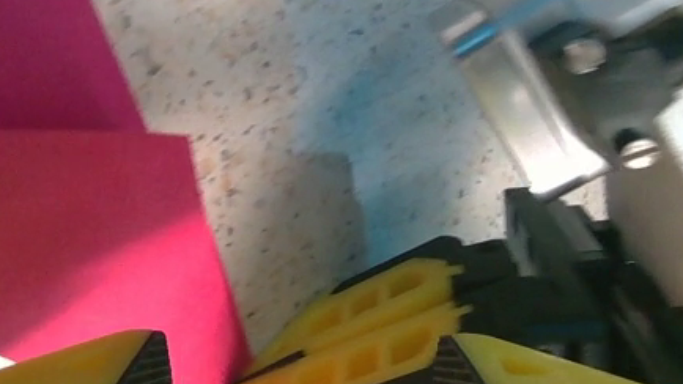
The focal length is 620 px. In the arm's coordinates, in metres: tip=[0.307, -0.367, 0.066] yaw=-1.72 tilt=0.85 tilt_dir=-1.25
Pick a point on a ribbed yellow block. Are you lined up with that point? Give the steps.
Ribbed yellow block: at (358, 350)
Where the gripper would land if lowered vertically: (128, 276)
Offset right in the picture ≈ 0.038 m
Offset up in the picture ≈ -0.019 m
Picture right, in the arm's axes = (cos(yaw), sin(yaw)) = (cos(-1.72), sin(-1.72)) = (-0.149, -0.989)
Picture up, in the arm's axes = (-sin(yaw), cos(yaw)) = (0.989, -0.149)
Move = offset right · picture right + offset up · picture up = 0.038 · (-0.149, -0.989) + (-0.019) · (0.989, -0.149) = (-0.024, -0.035) m
Goal = tip + move = (0.307, -0.367) + (-0.024, -0.035) = (0.283, -0.402) m
Distance to move = √((-0.024)² + (-0.035)²) = 0.042 m
Lined up (within 0.02 m)? 0.042 ≥ 0.02, so no
